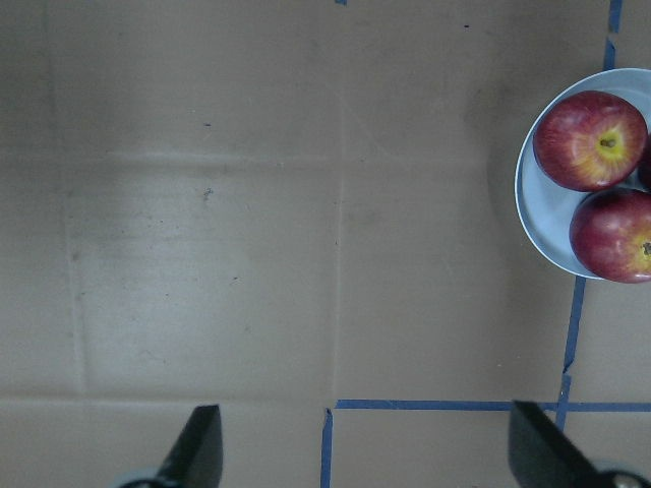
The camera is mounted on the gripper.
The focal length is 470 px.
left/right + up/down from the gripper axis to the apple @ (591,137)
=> Right by 18.4 centimetres, up by 11.8 centimetres.
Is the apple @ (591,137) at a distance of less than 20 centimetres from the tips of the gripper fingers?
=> No.
